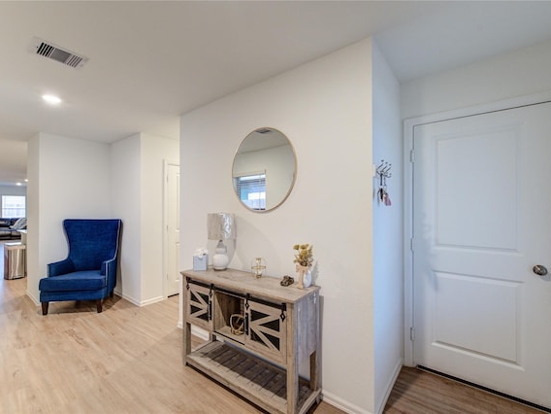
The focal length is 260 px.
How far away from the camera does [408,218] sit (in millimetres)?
2240

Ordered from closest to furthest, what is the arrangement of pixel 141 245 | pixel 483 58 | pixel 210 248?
pixel 483 58, pixel 210 248, pixel 141 245

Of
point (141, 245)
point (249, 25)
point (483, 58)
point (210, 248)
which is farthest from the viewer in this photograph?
point (141, 245)

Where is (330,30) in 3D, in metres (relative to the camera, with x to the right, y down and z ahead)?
(0.33, -1.07, 1.59)

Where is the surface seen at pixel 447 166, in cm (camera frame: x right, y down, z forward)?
(136, -32, 209)

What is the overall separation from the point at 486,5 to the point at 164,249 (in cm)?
405

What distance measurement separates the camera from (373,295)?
64.5 inches

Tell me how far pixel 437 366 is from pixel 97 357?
2.91m

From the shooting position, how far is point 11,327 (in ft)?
9.33

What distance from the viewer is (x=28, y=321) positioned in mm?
3010

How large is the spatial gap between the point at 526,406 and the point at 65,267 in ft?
16.3

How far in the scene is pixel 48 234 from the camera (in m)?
3.57

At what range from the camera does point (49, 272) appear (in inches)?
132

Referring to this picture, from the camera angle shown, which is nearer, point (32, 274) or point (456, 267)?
point (456, 267)

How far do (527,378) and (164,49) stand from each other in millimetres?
3324

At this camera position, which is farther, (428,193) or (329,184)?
(428,193)

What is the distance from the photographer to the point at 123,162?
391 centimetres

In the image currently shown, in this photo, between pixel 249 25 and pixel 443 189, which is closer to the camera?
pixel 249 25

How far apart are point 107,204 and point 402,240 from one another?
4291 millimetres

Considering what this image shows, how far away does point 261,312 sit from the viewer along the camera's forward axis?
5.69 ft

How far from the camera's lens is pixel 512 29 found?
1.63 m

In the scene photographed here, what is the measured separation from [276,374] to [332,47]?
237 cm

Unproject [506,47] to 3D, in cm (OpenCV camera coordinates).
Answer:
(155, -107, 179)
